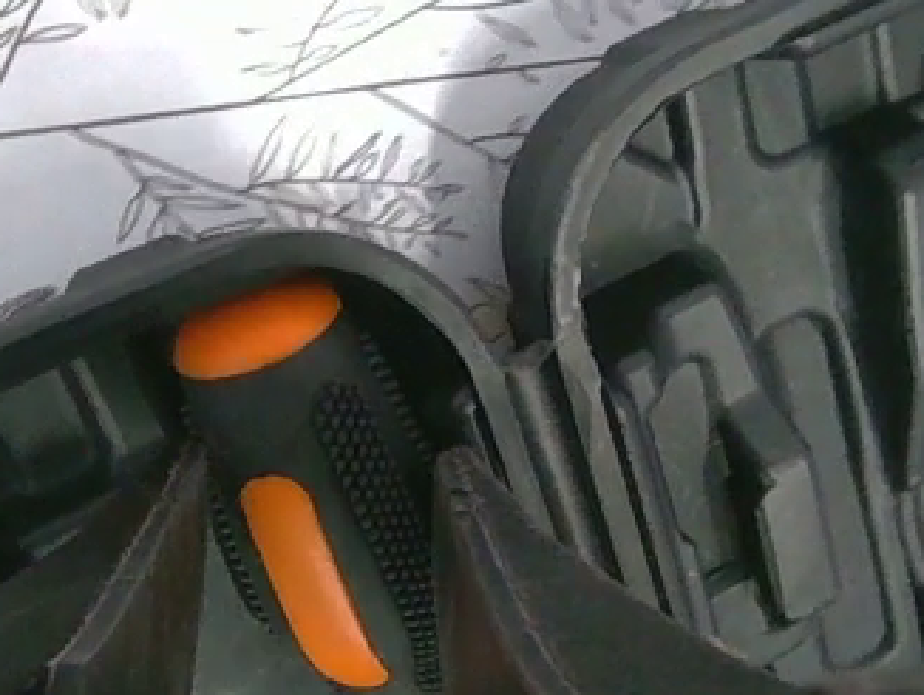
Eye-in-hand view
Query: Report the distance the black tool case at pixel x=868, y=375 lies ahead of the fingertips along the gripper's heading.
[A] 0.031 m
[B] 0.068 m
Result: [A]
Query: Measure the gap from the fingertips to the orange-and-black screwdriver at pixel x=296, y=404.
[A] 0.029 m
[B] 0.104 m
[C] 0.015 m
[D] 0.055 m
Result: [C]
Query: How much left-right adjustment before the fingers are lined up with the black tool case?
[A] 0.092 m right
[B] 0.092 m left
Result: [A]
